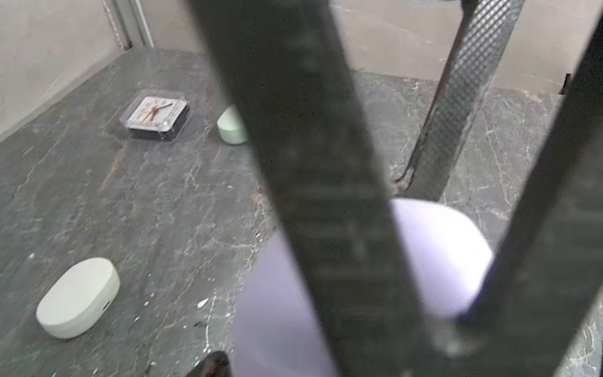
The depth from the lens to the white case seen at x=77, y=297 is 16.9 in.
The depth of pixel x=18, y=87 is 27.2 in.
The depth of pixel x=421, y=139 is 4.1 in.
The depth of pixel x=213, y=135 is 23.8 in.
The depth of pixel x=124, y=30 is 32.4 in.
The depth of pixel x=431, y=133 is 4.0 in.
